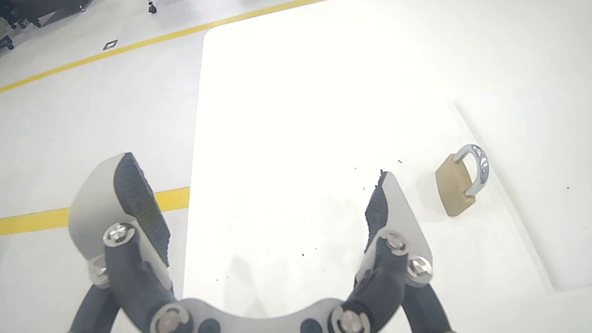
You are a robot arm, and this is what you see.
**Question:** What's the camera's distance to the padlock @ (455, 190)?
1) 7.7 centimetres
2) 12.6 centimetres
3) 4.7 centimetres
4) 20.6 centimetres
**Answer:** 4

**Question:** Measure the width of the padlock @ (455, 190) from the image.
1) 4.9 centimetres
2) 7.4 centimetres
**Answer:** 1

